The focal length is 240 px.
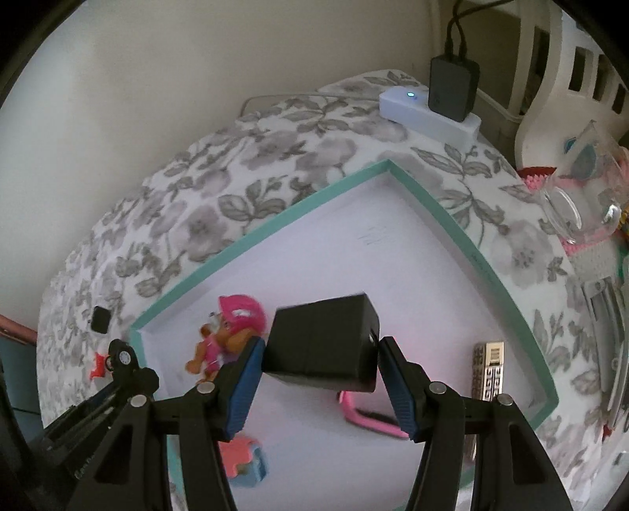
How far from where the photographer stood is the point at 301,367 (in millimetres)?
100

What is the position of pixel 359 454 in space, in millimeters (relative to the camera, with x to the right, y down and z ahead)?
(28, 122, 132)

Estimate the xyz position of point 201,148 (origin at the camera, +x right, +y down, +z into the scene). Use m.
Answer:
(-0.184, -0.202, 0.310)

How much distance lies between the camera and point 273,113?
0.293 m

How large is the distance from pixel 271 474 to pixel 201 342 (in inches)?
4.63

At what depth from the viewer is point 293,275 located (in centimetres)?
19.0

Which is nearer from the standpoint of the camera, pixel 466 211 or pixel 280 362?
pixel 280 362

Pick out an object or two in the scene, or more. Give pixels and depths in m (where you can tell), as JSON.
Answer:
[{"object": "black plug adapter", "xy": [322, 342], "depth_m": 0.102}, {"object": "white power strip", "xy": [428, 112], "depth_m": 0.190}, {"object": "pink band", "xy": [369, 421]}, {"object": "coral puzzle block", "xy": [244, 460], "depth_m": 0.130}, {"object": "tray", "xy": [298, 219], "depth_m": 0.191}, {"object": "patterned bar", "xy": [488, 370], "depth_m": 0.115}]

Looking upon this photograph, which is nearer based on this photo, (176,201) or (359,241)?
(359,241)

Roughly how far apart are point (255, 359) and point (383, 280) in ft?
0.356

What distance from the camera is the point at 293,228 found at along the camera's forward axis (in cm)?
19.6

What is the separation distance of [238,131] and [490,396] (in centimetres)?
41.2

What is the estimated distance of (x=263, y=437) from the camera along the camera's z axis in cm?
15.1

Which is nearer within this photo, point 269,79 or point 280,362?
point 280,362

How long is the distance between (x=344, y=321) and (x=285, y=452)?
0.401ft

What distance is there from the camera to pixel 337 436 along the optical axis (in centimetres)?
14.1

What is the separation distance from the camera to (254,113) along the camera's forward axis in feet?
1.013

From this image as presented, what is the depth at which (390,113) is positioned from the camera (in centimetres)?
22.5
